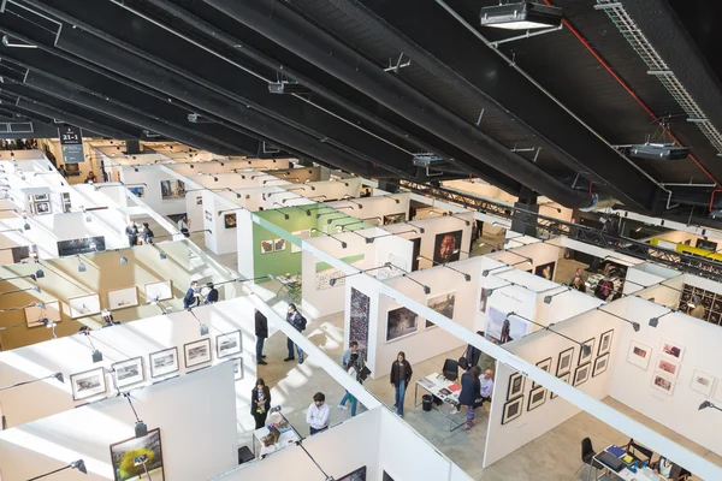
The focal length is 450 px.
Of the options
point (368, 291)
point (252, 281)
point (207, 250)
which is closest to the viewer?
point (368, 291)

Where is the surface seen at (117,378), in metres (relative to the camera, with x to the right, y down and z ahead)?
(-3.48, 1.97, 6.48)

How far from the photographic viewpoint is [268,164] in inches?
807

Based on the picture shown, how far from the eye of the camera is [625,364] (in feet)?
25.7

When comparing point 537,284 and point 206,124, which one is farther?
point 206,124

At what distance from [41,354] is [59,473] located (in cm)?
173

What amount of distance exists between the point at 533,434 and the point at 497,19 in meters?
6.05

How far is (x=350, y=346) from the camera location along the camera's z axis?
7.59 meters

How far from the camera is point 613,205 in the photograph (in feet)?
34.7

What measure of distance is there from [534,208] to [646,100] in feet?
20.1

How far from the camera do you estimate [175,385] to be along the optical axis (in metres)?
5.36

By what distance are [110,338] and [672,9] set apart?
288 inches

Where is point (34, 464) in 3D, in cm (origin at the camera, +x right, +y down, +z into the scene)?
(-334, 229, 464)

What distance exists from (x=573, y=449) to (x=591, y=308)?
2243 millimetres

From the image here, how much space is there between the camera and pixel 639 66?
16.8 ft

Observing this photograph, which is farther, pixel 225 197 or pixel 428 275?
pixel 225 197

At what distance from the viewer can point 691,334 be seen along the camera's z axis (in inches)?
276

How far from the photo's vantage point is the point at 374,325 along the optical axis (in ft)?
26.9

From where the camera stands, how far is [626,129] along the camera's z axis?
694 cm

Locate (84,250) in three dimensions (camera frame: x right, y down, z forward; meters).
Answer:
(-7.05, 0.26, 11.58)

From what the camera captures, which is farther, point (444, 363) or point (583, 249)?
point (583, 249)

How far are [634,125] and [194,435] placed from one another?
294 inches

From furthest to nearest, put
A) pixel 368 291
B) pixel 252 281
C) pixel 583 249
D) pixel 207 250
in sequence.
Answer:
pixel 207 250 → pixel 252 281 → pixel 583 249 → pixel 368 291
